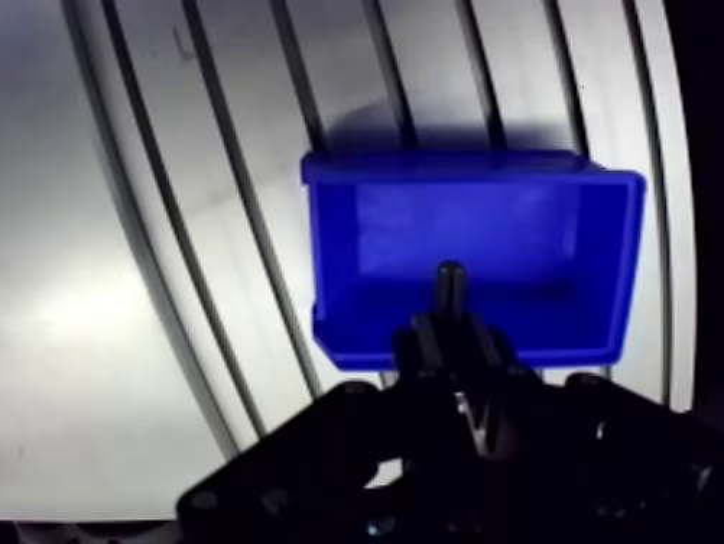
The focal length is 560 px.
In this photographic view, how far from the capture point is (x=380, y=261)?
1.099 ft

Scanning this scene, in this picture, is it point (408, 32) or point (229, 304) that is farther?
point (229, 304)

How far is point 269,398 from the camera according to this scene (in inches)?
14.81

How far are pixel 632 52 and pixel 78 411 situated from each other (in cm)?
45.6

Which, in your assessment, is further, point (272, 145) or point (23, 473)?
point (23, 473)

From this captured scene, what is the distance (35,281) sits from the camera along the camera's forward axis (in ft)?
1.12

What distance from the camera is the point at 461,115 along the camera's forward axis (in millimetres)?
304

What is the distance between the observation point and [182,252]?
1.123 feet

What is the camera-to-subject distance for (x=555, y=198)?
0.32 meters

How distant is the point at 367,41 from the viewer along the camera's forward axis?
0.954 ft

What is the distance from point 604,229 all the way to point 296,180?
0.18 metres

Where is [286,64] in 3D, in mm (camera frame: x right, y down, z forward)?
(-42, -118, 297)

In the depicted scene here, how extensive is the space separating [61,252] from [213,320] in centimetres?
11.5

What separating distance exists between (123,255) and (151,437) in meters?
0.14

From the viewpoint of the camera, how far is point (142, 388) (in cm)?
36.6

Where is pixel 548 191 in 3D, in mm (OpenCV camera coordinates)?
(111, -48, 314)

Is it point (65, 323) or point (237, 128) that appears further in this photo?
point (65, 323)

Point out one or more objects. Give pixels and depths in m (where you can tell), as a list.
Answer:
- dark bolt [451, 285]: 0.168 m
- blue bin [467, 253]
